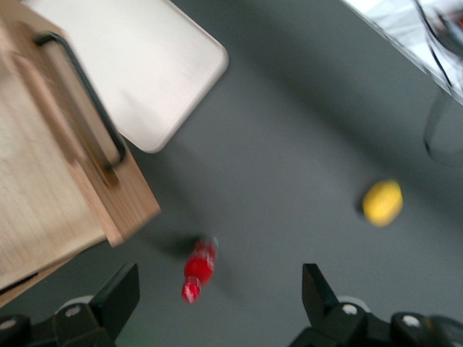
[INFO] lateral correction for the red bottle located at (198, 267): left
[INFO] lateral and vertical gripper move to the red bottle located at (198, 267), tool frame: 5.5 centimetres to the left and 15.2 centimetres down
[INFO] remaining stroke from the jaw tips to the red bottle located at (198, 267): 31.6 centimetres
